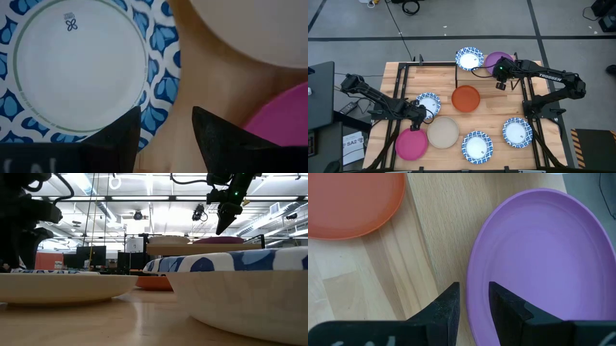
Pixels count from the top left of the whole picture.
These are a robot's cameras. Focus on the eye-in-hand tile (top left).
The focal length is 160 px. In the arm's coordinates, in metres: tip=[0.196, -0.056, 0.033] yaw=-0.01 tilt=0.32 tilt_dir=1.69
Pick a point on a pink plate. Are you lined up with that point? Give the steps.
Pink plate: pixel (283, 115)
Where the gripper would land: (168, 110)
Offset right in the image ≈ 0.109 m
Offset up in the image ≈ -0.009 m
Image right, in the arm's axes = (cos(yaw), sin(yaw)) = (cos(-0.01), sin(-0.01)) = (1.000, -0.010)
Image up, in the arm's axes = (-sin(yaw), cos(yaw)) = (0.010, 1.000)
Move = offset right * image right + offset up * image up = 0.109 * (1.000, -0.010) + (-0.009) * (0.010, 1.000) = (0.109, -0.010) m
Goal = tip + move = (0.196, -0.056) + (0.109, -0.010) = (0.305, -0.066) m
Length of the move = sqrt(0.109^2 + (-0.010)^2) = 0.109 m
Lined up (within 0.02 m)? 0.109 >= 0.02, so no
